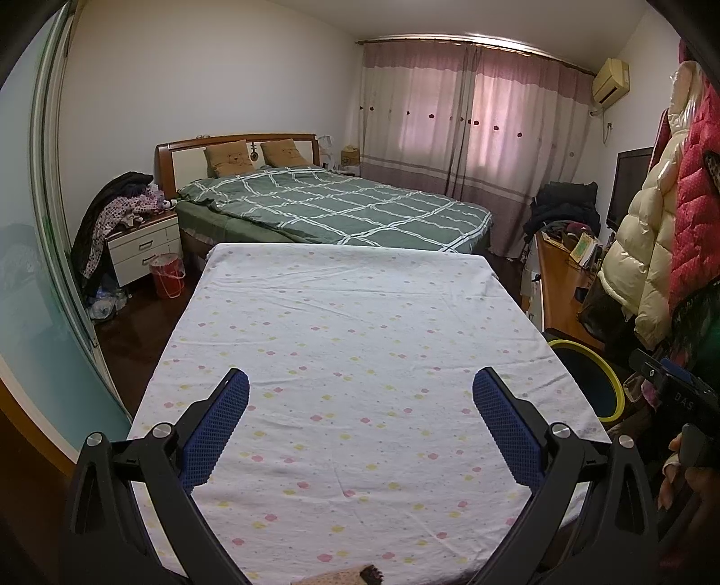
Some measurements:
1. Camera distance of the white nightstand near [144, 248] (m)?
around 1.49 meters
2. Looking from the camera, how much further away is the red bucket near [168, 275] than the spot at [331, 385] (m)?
around 1.24 meters
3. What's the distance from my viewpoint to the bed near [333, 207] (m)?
around 1.65 meters
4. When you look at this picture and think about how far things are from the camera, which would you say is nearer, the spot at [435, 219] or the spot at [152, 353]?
the spot at [152, 353]
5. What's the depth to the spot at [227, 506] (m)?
around 0.17 meters
